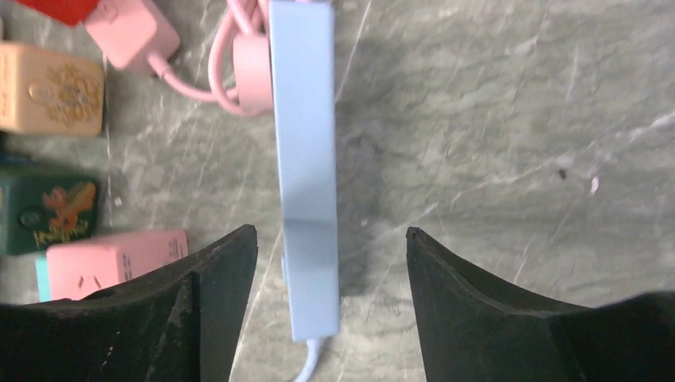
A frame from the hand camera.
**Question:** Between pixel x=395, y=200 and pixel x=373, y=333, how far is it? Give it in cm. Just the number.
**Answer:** 8.8

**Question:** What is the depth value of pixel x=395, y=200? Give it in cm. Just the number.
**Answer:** 21.5

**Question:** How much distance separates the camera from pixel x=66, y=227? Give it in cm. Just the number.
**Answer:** 25.7

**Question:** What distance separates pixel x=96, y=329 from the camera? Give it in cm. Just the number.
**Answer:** 5.3

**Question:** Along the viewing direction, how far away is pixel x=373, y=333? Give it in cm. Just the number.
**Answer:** 22.4

